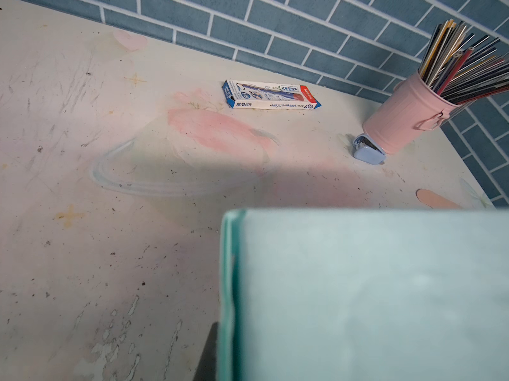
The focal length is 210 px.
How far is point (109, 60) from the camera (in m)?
0.33
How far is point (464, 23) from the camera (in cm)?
35.0
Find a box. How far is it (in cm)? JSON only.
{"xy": [247, 94], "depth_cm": 37.1}
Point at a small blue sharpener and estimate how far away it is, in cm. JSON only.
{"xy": [368, 152], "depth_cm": 39.6}
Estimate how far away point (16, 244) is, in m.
0.19
